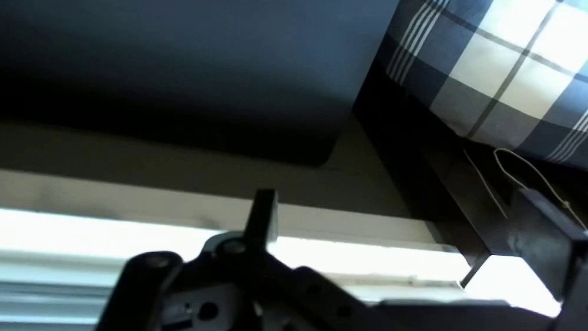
I'm wondering how far pixel x=73, y=15 is from pixel x=83, y=156. Give it in cm. Tell me briefly. -> Close to 15.9 cm.
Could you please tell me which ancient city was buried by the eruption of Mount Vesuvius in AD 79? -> Pompeii was buried by the eruption of Mount Vesuvius in AD 79.
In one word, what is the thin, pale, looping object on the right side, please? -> Cord
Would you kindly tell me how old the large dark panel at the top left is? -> Sorry, I can't tell its age.
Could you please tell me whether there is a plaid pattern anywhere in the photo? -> Yes, there is a plaid pattern at the upper right.
